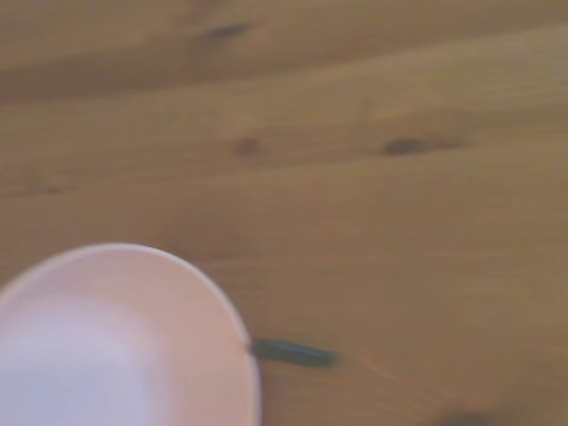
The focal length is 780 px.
**Would the spot at pixel [69, 48] be farther from the viewpoint than the spot at pixel [528, 19]? Return a boolean.**
True

**How far from the camera would you say the spot at pixel [492, 326] is in centimeters?**
Approx. 31.7 cm.

**Check whether the spot at pixel [510, 91] lies at a greater depth than the spot at pixel [152, 47]. Return a boolean.**
False

**Range to the spot at pixel [440, 375] in centimeters?**
Approx. 31.7 cm.

**What distance is the spot at pixel [439, 309] from the camera at in centimeters?**
Approx. 32.8 cm.

**How much is the distance from the spot at pixel [528, 19] to the spot at pixel [510, 91] in centimeters?**
Approx. 3.8 cm.

